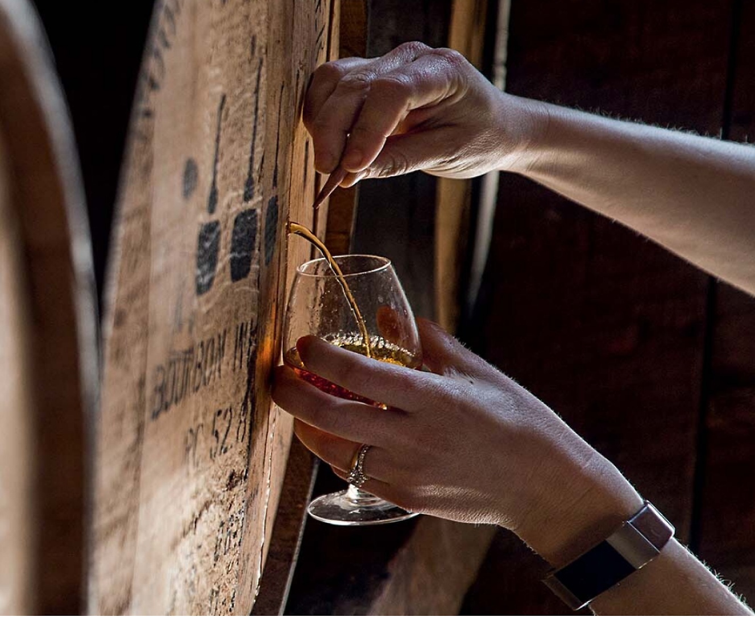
[INFO] estimated depth of pixel (111, 286): 34.6 cm
[INFO] viewer distance to the glass foot: 70.1 cm
[INFO] pixel (111, 286) ↔ the glass foot at (356, 508) distance: 37.7 cm
[INFO] pixel (57, 528) range from camera: 33.0 cm
